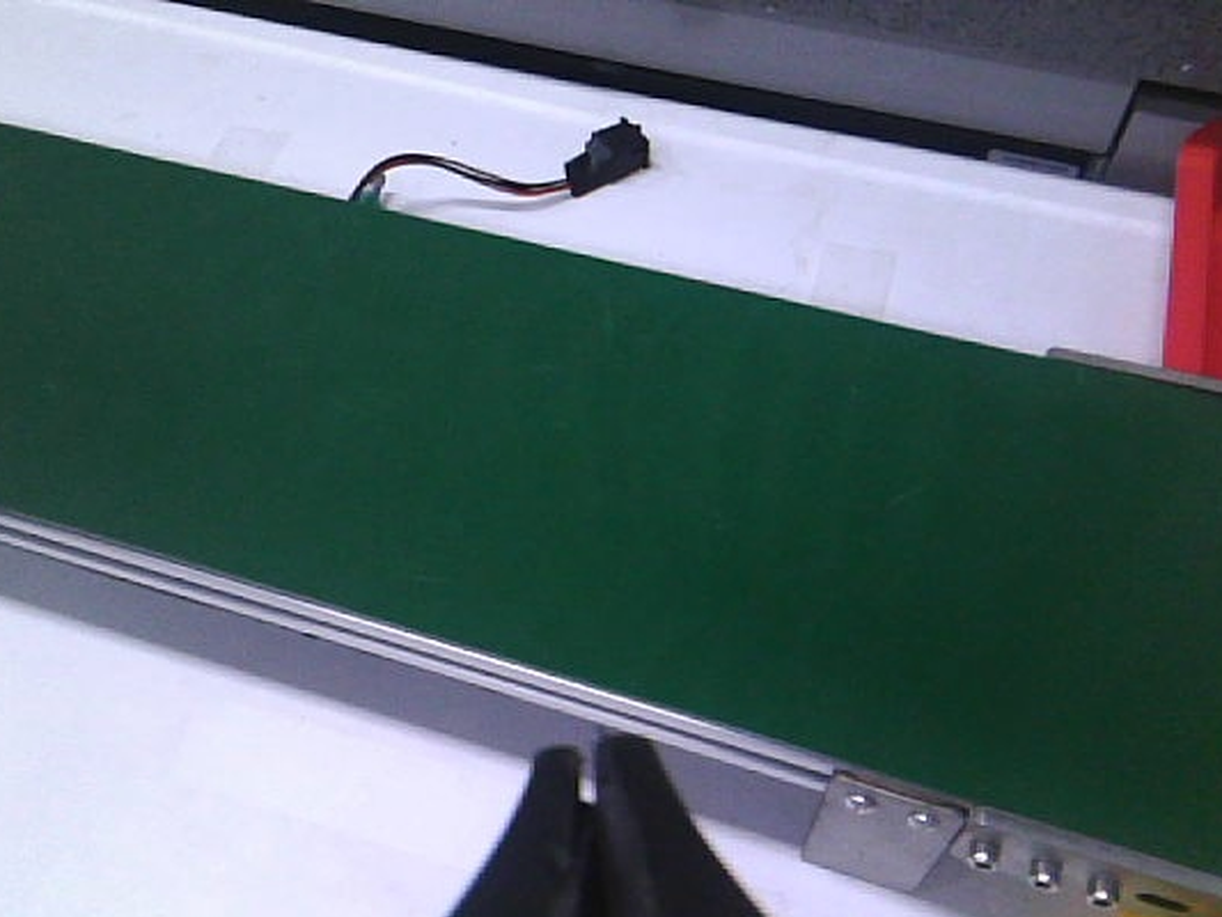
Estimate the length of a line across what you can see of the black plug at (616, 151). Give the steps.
True size ≈ 3.8 cm
Edges: (568, 176), (644, 138)
Size in the image = √((644 − 568)² + (176 − 138)²) = 85 px
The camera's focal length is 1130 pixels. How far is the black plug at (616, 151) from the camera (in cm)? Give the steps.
Distance from the camera = focal length × true size ÷ size in the image = 1130 × 3.8 ÷ 85 = 50.5 cm
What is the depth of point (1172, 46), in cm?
42.6
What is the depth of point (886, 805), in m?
0.29
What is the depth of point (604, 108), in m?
0.53
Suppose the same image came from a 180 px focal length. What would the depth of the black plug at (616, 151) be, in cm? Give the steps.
Distance from the camera = focal length × true size ÷ size in the image = 180 × 3.8 ÷ 85 = 8.0 cm
